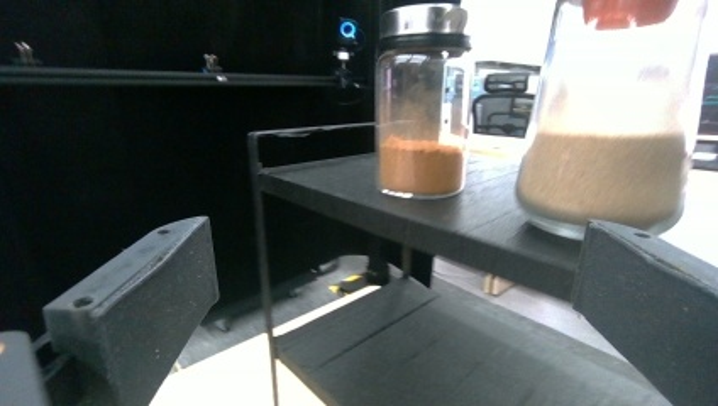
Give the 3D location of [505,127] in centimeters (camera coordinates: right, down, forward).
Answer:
(106.4, -54.4, 266.0)

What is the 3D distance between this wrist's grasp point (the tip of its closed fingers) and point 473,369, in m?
0.248

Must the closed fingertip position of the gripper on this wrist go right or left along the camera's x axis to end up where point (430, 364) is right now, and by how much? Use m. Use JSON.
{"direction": "right", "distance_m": 0.052}

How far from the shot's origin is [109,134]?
1081 mm

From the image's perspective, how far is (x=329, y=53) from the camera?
1.508 m

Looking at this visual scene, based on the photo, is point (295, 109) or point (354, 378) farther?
point (295, 109)

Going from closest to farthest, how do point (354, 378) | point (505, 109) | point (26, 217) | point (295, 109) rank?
point (354, 378)
point (26, 217)
point (295, 109)
point (505, 109)

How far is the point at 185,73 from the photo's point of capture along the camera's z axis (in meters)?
1.178

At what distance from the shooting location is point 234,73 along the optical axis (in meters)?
1.282

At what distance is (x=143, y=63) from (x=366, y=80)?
80.4cm

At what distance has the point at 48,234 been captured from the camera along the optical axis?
1.028 m

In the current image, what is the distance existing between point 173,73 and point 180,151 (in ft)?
0.803

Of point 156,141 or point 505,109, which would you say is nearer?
point 156,141

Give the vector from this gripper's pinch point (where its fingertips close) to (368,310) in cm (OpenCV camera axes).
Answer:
(0.2, 10.7, 27.5)

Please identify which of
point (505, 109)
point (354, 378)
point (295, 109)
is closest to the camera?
point (354, 378)

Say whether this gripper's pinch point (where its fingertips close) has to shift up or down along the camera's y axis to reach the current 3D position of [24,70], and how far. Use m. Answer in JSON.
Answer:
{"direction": "up", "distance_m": 0.348}

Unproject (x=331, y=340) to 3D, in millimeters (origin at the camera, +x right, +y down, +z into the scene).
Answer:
(-25, 128, 340)

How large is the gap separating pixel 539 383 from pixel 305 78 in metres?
1.342

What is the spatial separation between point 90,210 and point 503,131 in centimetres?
250.3

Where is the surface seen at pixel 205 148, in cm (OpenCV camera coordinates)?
(-52.3, -18.8, 126.0)

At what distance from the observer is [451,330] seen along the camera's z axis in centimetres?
35.4

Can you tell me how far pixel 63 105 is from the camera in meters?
1.006

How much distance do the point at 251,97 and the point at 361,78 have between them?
0.462 metres

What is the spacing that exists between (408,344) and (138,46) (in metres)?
1.207

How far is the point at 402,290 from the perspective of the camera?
429mm

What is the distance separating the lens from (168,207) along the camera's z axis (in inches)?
47.96

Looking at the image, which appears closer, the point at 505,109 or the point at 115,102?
the point at 115,102
